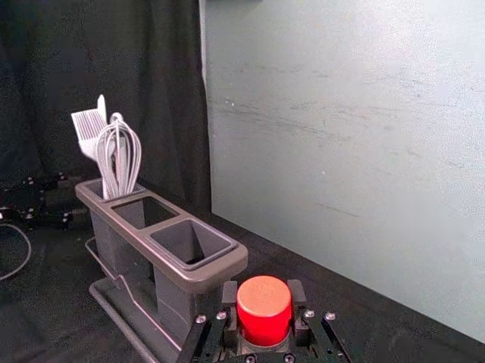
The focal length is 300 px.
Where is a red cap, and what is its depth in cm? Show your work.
Pixel: (263, 305)
Edges: (264, 275), (264, 346)
Size in the image = 346 − 275 = 71 px
Actual size ≈ 3.2 cm
Depth = focal length × actual size / size in the image = 300 × 3.2 / 71 = 13.5 cm
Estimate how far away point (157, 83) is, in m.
0.906
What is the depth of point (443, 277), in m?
0.648
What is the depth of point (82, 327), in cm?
35.7
